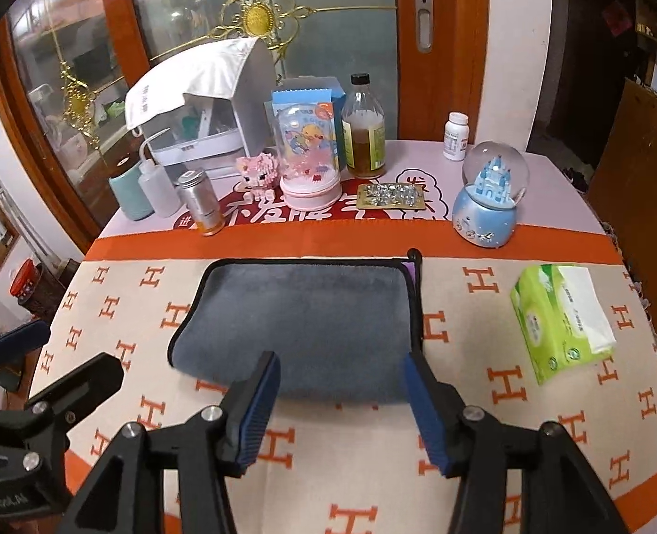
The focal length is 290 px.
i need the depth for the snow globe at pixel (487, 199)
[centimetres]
34.6
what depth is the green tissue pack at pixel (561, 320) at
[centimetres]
23.3
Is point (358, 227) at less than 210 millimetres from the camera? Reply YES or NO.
NO
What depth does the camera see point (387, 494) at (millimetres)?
211
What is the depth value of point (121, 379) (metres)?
0.098
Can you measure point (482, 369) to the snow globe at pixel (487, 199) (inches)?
8.9
